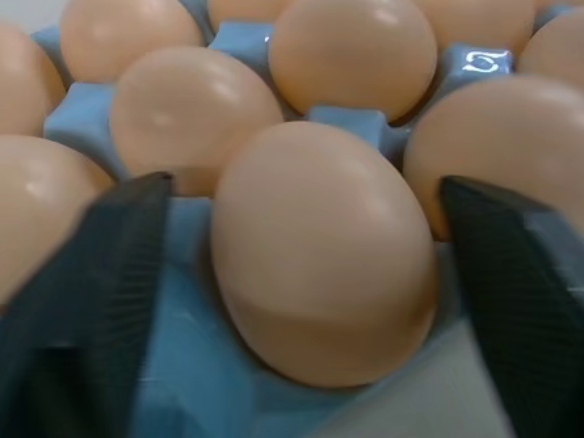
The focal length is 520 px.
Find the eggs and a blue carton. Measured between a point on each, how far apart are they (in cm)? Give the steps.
Eggs: pixel (324, 251), depth ~ 8.2 cm
Blue carton: pixel (480, 63), depth ~ 13.3 cm
Gap across the image ~ 6.0 cm
Depth gap = 13.3 - 8.2 = 5.1 cm
Straight-line distance = sqrt(gap across the image**2 + depth gap**2) = sqrt(6.0**2 + 5.1**2) = 7.9 cm
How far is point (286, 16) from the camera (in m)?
0.13
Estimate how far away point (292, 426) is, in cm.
9.2
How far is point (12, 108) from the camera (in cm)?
12.7
